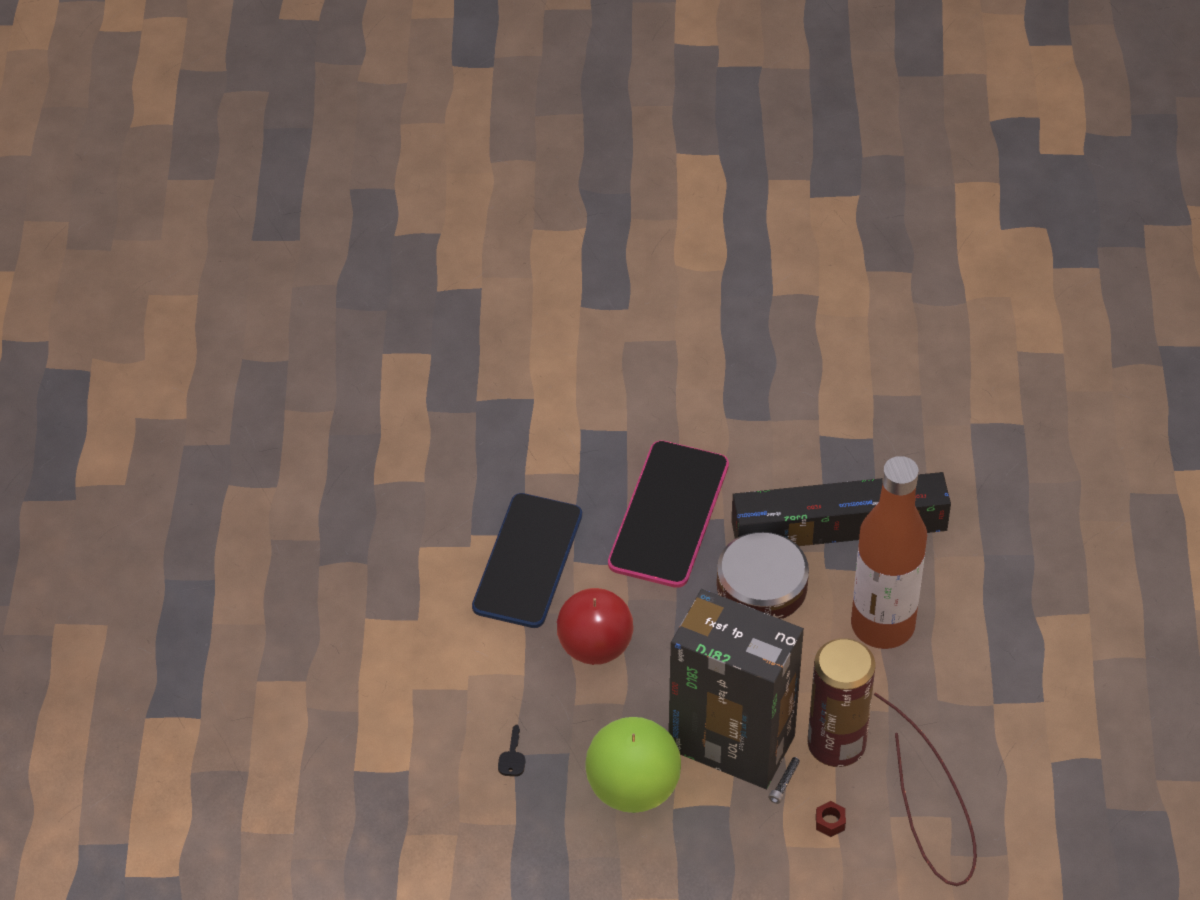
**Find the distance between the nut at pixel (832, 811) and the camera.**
2.72 m

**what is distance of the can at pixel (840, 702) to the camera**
2.67 m

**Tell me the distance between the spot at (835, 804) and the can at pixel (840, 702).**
0.11 m

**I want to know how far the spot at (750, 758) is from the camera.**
2.72 m

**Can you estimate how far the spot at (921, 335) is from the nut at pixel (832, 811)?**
0.57 m

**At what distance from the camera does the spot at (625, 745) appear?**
2.68 m

